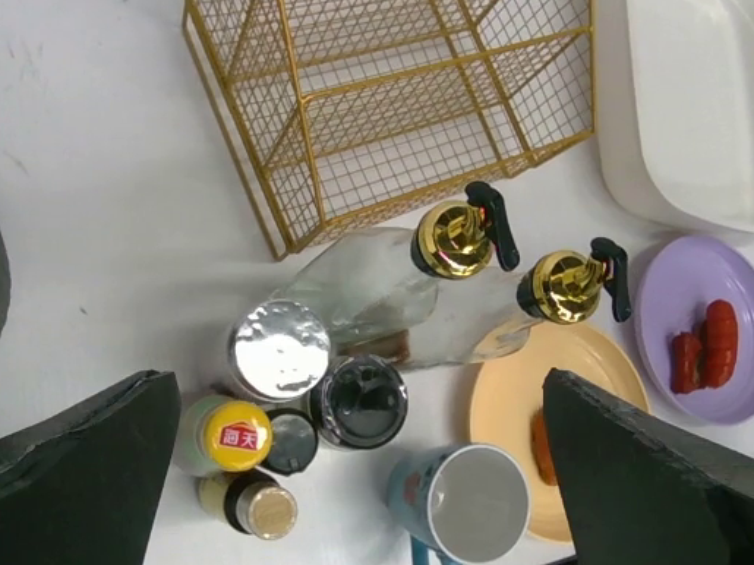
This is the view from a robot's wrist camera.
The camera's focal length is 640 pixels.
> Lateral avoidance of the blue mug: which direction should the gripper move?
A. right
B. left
B
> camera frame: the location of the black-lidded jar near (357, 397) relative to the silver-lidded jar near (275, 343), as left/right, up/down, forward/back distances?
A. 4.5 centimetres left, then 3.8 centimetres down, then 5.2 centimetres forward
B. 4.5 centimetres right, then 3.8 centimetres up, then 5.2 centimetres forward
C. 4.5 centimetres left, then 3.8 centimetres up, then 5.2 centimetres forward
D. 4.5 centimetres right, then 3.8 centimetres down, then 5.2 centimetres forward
D
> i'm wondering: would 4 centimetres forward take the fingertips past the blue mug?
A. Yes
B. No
B
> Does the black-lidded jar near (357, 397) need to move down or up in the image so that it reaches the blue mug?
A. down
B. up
A
